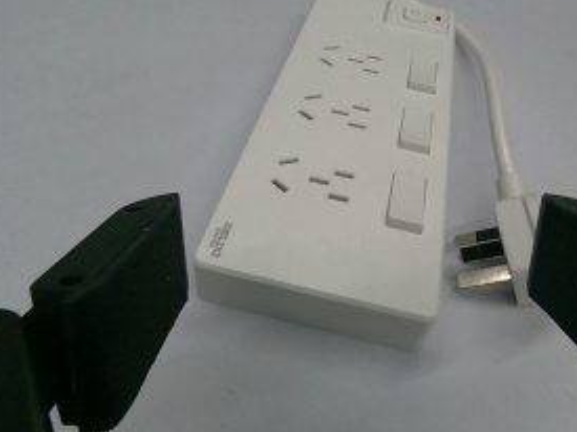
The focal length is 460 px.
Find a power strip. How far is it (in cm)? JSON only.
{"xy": [322, 250], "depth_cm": 16.2}
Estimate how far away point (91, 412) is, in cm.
7.1
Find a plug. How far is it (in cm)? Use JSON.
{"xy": [510, 256], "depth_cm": 16.2}
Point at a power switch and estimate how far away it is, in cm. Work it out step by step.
Pixel: (405, 219)
Opposite edges: (388, 201), (425, 204)
Apparent size = √((425 − 388)² + (204 − 201)²) = 37 px
Physical size ≈ 1.5 cm
Distance = focal length × physical size / apparent size = 460 × 1.5 / 37 = 18.6 cm
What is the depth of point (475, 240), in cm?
18.2
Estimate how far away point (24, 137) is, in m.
0.21
